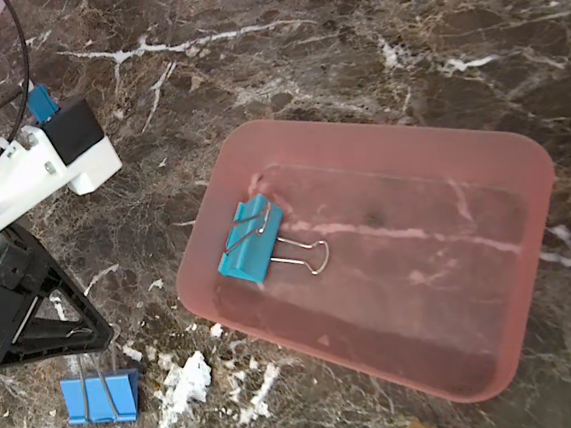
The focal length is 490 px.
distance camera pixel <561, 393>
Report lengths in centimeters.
That's 28.1 centimeters.
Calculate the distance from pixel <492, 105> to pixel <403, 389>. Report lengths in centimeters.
Around 17.2 centimeters.
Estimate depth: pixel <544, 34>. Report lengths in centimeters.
Roughly 36.2 centimeters.
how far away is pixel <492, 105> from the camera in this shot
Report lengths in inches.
The camera is 13.8 inches from pixel <492, 105>.
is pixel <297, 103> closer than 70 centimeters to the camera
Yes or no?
Yes
